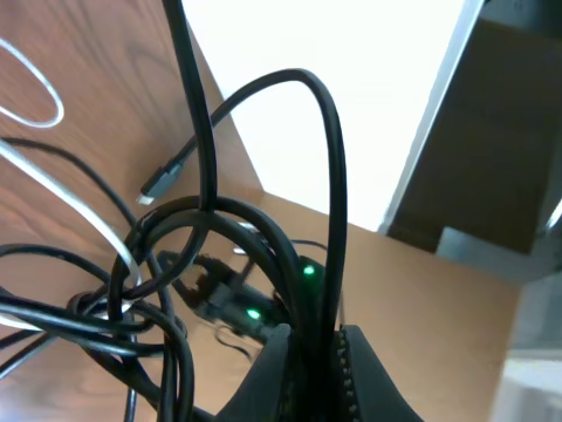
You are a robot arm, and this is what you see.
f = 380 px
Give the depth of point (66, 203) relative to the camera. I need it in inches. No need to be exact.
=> The depth is 19 inches.
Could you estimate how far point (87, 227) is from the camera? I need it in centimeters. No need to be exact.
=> Somewhere near 54 centimeters.
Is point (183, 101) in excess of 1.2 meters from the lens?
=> no
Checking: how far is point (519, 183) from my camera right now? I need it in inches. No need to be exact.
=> Close to 39 inches.
